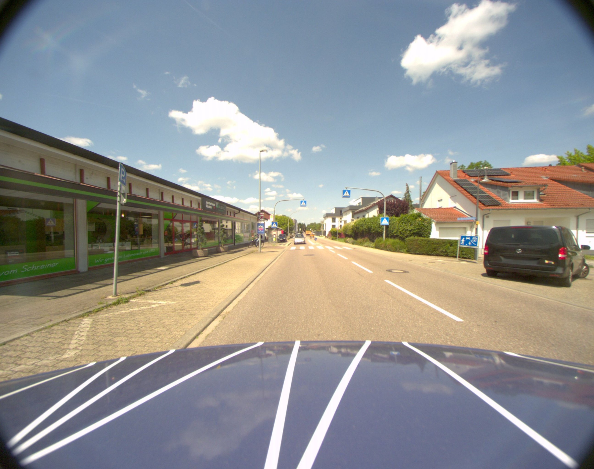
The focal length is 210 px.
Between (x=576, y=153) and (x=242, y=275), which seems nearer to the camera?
(x=242, y=275)

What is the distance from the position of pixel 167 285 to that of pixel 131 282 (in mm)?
1570

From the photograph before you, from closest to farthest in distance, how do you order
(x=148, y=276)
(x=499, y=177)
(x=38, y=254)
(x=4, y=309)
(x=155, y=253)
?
(x=4, y=309) < (x=148, y=276) < (x=38, y=254) < (x=155, y=253) < (x=499, y=177)

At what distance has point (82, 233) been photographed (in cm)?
779

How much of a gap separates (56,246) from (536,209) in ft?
93.1

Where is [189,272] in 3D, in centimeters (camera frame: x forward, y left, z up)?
(831, 434, -141)

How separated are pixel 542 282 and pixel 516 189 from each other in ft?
46.5

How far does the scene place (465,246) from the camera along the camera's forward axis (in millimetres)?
12119

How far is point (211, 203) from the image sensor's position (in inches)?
554

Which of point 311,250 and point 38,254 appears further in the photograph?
point 311,250

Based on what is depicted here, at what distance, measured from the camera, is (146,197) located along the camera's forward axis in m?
11.0

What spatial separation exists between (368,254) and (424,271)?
7396 millimetres

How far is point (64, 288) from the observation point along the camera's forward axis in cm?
604

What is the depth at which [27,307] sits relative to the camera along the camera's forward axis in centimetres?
443

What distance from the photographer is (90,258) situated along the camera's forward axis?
27.2ft

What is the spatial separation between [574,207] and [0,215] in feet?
114

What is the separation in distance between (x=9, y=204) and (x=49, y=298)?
4.65 m

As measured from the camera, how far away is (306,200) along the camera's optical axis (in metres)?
26.3

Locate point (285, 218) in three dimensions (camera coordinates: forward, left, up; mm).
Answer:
(68083, 4013, 5853)

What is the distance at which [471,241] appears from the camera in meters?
11.9

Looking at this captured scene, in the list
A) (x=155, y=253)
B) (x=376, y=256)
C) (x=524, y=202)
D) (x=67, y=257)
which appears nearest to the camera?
(x=67, y=257)

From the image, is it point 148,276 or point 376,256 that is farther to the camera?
point 376,256

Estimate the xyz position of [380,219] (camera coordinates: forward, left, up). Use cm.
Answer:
(2243, -886, 190)
